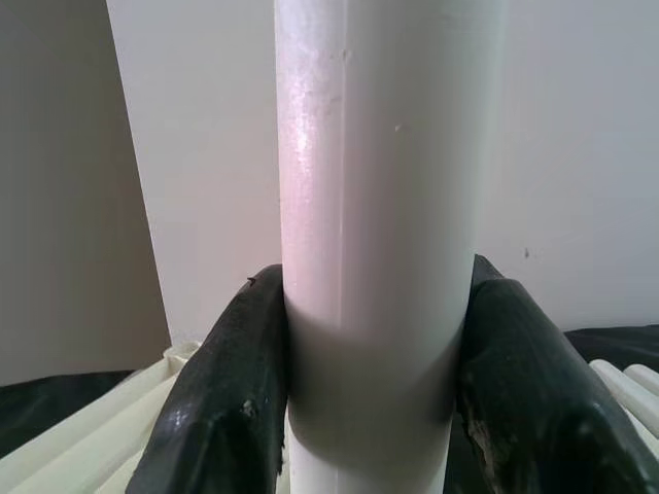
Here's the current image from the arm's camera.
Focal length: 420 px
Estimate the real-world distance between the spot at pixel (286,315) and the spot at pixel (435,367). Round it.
Roughly 1 inch.
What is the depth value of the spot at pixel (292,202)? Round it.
Roughly 3 inches.
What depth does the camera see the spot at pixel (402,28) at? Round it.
Roughly 2 inches.
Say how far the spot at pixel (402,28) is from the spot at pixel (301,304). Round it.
Roughly 2 inches.
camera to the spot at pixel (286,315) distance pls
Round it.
Roughly 3 inches.
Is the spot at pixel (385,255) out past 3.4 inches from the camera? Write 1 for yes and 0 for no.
0
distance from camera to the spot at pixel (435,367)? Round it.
Roughly 3 inches.
